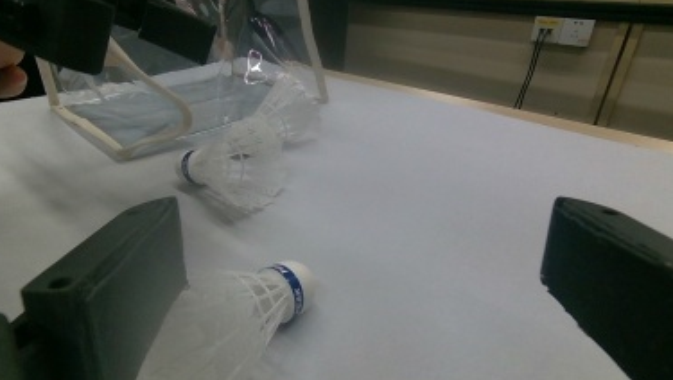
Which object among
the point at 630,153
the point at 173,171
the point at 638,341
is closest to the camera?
the point at 638,341

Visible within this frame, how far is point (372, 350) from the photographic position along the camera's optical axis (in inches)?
6.62

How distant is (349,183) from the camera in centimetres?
29.7

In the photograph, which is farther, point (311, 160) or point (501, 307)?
point (311, 160)

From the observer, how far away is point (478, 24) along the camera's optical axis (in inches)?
58.94

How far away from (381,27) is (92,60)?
1806mm

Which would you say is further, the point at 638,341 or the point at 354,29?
the point at 354,29

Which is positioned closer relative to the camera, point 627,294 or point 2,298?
point 627,294

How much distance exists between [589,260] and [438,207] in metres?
0.199

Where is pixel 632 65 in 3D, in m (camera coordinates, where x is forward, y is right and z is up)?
(1.253, 0.943, 0.398)

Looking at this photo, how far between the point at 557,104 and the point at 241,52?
137.7 centimetres

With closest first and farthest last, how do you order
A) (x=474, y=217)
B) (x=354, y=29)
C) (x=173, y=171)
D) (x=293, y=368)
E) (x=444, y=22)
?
(x=293, y=368) < (x=474, y=217) < (x=173, y=171) < (x=444, y=22) < (x=354, y=29)

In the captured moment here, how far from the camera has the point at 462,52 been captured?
1.577 meters

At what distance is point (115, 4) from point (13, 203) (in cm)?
17.3

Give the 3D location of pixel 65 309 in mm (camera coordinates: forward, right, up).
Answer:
(50, -35, -16)

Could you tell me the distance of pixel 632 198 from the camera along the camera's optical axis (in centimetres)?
28.2

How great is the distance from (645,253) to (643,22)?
1535 millimetres

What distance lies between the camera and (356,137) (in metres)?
0.375

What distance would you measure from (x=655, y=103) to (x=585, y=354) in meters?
1.455

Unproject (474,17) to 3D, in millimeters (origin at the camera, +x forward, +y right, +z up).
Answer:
(1494, 529, 664)

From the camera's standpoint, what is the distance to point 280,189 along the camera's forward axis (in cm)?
28.9

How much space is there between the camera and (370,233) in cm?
24.1

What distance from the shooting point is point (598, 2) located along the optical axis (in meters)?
1.247
